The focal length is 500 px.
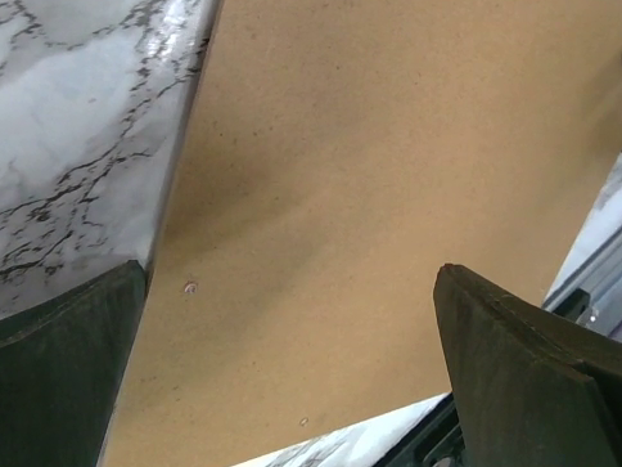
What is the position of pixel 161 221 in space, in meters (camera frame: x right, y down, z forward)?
(-0.044, -0.004, 0.149)

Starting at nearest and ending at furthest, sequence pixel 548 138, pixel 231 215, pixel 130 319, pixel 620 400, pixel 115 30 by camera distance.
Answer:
pixel 620 400, pixel 115 30, pixel 130 319, pixel 231 215, pixel 548 138

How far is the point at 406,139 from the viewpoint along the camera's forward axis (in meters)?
0.195

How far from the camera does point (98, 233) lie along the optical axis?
0.139 m

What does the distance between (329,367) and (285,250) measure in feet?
0.265

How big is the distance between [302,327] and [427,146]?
9.1cm

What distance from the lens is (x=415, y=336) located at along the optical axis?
0.277 meters

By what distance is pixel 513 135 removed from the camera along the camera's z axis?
0.241 metres

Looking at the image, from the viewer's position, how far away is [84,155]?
12.7 centimetres

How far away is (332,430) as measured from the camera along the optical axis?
0.271 metres

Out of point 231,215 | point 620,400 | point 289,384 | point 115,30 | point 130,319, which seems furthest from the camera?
point 289,384

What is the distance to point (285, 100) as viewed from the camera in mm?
154

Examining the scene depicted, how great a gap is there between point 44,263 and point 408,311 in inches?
6.96

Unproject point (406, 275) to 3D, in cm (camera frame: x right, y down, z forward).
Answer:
(4.6, 2.0, 24.2)

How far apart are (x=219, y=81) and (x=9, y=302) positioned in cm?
8.2

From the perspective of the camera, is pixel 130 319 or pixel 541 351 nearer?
pixel 541 351

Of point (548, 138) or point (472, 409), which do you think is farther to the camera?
point (548, 138)

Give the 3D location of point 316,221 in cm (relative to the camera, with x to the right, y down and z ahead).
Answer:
(0.2, -0.4, 18.7)

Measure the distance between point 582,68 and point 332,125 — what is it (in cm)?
16.1

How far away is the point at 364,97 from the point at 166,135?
0.071 m

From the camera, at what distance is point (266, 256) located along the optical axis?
180 mm

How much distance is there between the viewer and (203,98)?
13.8 centimetres

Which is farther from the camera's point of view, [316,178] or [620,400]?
[316,178]
